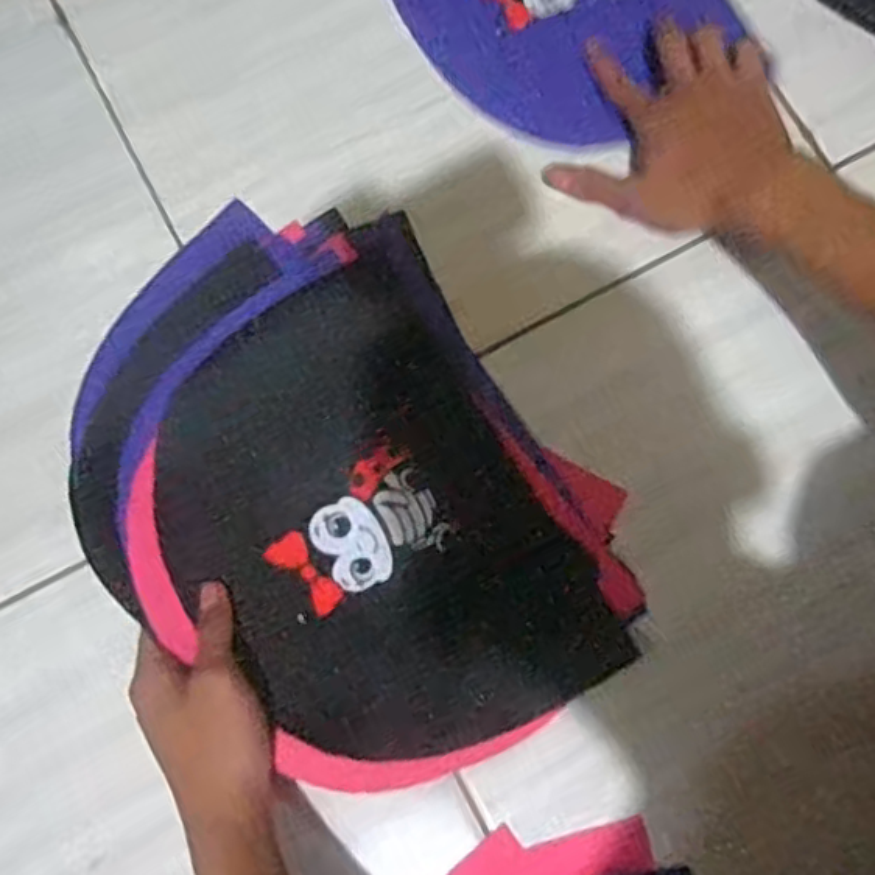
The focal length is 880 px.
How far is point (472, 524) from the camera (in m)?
0.499
